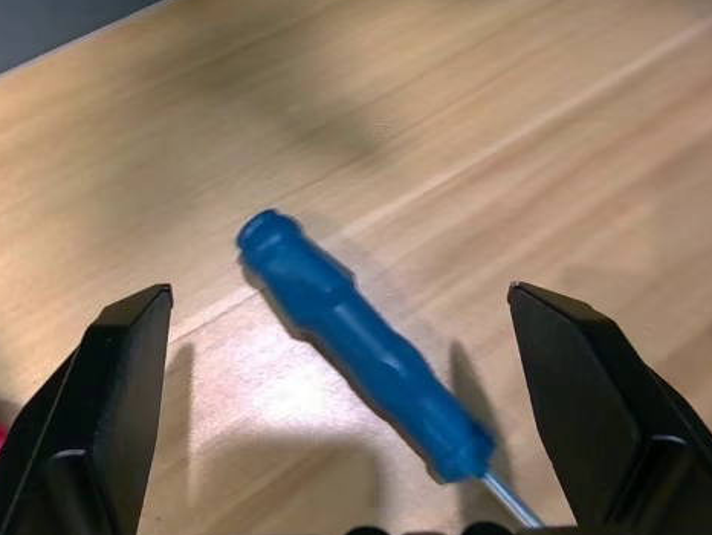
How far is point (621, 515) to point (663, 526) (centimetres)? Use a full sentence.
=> The 3D distance between point (621, 515) and point (663, 526) comes to 0.6 cm.
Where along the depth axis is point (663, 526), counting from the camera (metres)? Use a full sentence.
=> The estimated depth of point (663, 526) from the camera is 0.088 m.
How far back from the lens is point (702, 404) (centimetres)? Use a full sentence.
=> The depth of point (702, 404) is 18.4 cm.
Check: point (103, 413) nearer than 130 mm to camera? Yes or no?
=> Yes
